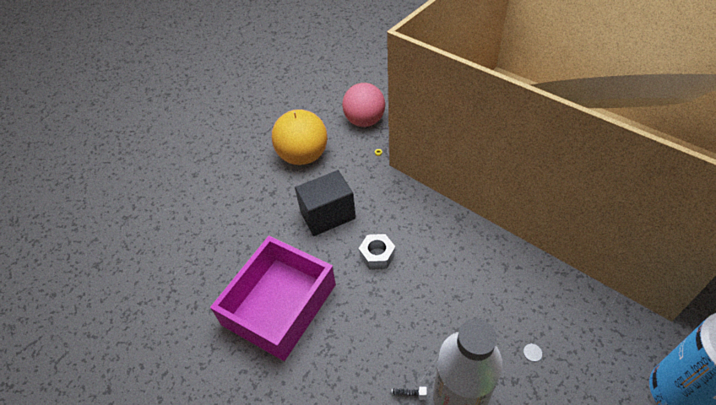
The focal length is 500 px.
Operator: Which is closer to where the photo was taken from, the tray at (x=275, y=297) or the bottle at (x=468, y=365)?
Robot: bottle
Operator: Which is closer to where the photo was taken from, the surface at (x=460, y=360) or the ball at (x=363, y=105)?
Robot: surface at (x=460, y=360)
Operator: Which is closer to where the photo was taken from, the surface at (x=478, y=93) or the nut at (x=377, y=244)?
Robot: surface at (x=478, y=93)
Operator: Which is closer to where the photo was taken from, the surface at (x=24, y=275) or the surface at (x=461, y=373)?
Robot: surface at (x=461, y=373)
